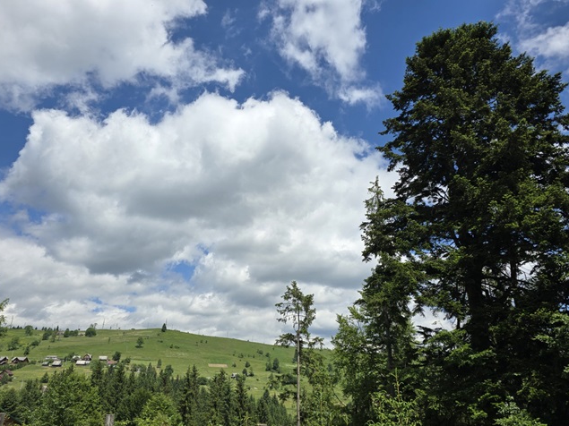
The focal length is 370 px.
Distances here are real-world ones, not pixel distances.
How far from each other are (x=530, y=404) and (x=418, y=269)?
5.81 metres

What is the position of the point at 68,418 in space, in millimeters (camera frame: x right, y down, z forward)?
(-15691, 14938, 26445)

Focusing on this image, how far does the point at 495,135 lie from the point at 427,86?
5133mm

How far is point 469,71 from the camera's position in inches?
710

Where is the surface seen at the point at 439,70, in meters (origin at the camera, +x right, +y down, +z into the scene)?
(8.16, -7.53, 19.53)

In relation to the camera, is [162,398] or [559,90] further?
[162,398]

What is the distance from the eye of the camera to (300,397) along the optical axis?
107ft

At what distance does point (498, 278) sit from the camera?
49.2 feet

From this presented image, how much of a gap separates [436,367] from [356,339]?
330 inches

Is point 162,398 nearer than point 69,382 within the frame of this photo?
No

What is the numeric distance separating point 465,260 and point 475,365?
12.8 ft

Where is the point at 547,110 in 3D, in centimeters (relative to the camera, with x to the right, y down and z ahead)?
(1224, -477, 1731)

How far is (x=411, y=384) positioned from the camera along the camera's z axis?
16.8m

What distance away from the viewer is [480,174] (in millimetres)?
15914

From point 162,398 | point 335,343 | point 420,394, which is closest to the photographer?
point 420,394

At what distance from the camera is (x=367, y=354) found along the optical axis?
22.2m

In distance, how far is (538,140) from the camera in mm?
15718

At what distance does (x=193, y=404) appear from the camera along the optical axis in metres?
68.0

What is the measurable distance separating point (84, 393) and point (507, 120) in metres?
48.1

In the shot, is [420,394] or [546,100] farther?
[546,100]

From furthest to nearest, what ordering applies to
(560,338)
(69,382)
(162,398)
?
1. (162,398)
2. (69,382)
3. (560,338)

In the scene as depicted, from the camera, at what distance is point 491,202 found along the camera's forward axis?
1329 centimetres

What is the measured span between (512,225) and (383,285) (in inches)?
257
